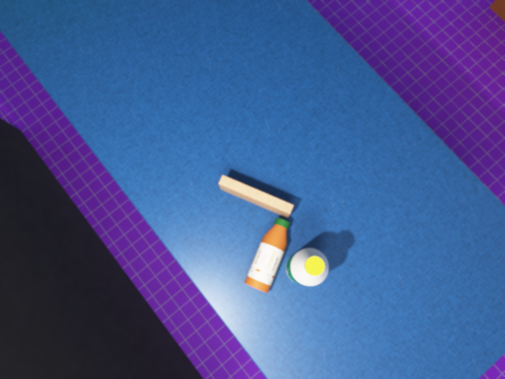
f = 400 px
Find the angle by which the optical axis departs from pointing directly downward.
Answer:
12 degrees
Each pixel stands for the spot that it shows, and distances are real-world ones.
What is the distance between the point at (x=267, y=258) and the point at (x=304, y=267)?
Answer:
13.9 centimetres
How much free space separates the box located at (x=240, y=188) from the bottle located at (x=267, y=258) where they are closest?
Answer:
1.2 centimetres
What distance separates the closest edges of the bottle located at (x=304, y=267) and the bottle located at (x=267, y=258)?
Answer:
1.3 centimetres
